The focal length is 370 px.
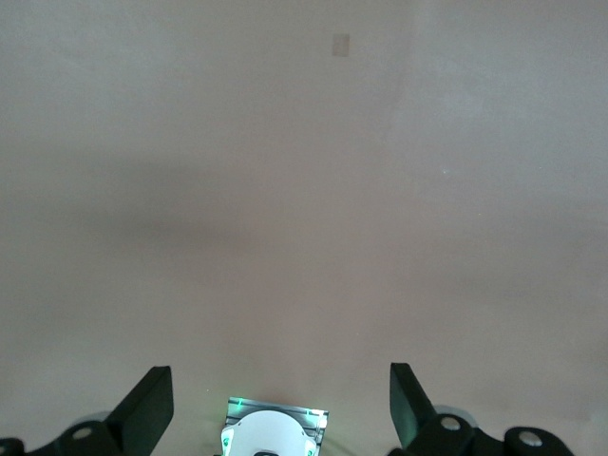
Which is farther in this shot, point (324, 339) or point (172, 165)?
point (324, 339)

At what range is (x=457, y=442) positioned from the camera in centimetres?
9.5

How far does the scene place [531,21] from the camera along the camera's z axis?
0.515 meters

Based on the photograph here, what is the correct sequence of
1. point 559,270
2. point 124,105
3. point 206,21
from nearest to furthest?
point 206,21, point 124,105, point 559,270

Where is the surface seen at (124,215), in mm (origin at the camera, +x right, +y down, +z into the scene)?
(-300, -28, 604)

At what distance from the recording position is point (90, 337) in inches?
26.58

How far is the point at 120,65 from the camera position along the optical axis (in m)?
0.534

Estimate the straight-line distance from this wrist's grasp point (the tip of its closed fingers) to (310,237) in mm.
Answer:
454

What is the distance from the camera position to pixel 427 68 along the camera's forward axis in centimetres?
53.4

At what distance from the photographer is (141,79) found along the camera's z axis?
540 millimetres

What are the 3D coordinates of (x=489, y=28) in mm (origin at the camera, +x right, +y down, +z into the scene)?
(259, -290, 517)

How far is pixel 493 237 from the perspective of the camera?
61.3cm

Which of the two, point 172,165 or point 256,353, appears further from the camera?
point 256,353

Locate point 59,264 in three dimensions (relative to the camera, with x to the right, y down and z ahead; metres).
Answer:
(-0.428, 0.056, 0.631)

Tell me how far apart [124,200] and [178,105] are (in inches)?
7.03

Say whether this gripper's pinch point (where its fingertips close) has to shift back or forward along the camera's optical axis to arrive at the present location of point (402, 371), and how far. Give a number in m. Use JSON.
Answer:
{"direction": "back", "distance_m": 0.027}

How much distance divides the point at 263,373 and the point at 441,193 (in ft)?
1.505

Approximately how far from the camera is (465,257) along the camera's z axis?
62.4 cm

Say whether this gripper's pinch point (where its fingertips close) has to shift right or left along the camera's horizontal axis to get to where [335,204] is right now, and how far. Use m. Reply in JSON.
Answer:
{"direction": "right", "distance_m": 0.057}

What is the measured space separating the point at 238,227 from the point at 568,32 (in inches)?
22.21

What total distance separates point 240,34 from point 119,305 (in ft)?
1.628

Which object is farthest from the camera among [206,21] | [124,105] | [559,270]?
[559,270]

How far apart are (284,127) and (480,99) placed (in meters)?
0.296

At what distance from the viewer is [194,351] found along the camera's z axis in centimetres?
68.4

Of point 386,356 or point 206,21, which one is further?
point 386,356

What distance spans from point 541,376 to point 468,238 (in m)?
0.330

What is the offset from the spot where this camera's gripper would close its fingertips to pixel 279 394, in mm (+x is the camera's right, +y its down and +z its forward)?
(-42, 254, 548)
